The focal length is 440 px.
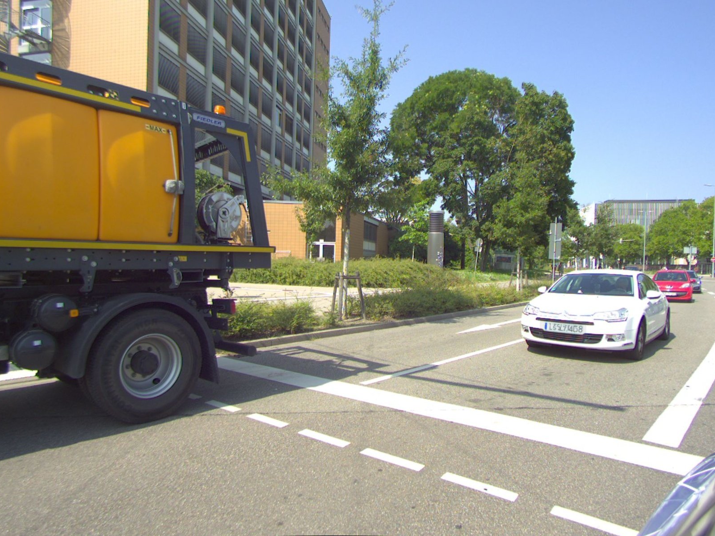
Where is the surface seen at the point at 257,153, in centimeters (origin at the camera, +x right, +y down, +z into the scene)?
(-117, -129, 511)

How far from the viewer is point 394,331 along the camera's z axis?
32.6 feet

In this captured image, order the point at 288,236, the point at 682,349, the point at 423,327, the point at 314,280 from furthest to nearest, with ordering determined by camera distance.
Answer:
1. the point at 288,236
2. the point at 314,280
3. the point at 423,327
4. the point at 682,349

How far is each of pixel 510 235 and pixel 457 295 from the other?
22.0 ft

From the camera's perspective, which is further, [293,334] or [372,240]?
[372,240]

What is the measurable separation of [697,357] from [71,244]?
8922 mm

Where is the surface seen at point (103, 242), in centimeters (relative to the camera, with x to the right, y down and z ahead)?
(-225, -22, 382)

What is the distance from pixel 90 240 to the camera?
3.73 m

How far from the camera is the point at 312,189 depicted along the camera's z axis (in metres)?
10.7

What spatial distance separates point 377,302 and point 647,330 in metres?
6.43

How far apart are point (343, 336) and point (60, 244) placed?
20.5 ft

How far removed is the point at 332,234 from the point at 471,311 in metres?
24.0

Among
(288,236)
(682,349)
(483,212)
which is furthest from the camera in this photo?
(483,212)

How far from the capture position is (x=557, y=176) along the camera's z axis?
126ft

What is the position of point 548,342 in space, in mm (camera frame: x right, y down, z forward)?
(3320, 1245, 7923)

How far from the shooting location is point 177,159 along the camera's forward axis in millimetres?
6561

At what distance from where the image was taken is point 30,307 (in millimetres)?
3714

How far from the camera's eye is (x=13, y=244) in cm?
333

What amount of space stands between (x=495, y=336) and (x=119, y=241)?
7.68 m

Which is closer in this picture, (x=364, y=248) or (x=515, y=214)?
(x=515, y=214)

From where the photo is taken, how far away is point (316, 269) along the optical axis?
75.7ft

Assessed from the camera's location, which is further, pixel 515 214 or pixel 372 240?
pixel 372 240

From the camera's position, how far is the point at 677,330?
35.0ft
